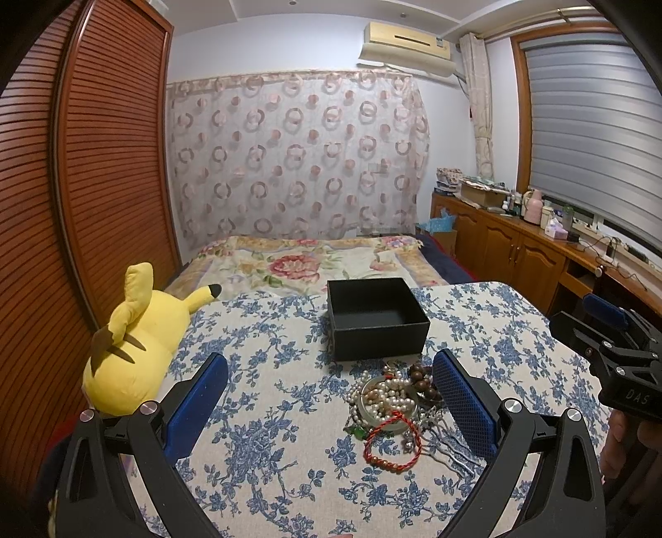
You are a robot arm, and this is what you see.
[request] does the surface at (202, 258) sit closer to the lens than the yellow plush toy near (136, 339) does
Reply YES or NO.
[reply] NO
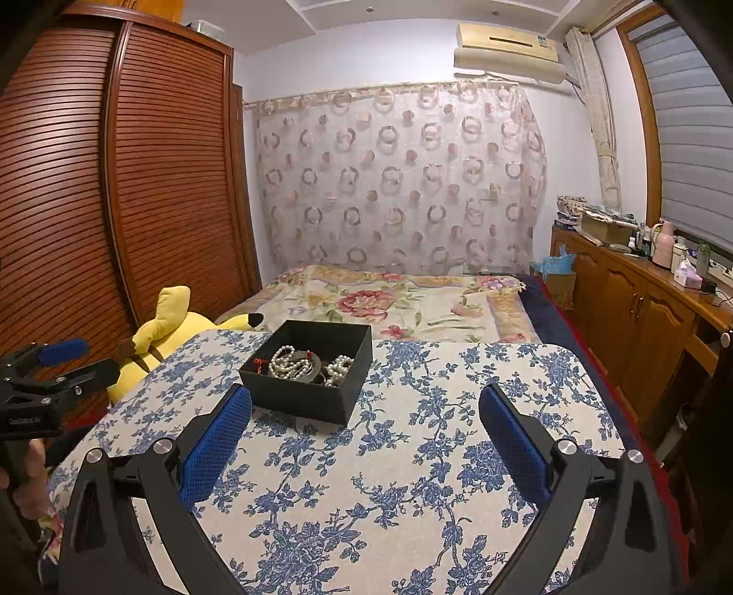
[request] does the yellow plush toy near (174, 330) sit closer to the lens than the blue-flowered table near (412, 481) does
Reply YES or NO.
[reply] NO
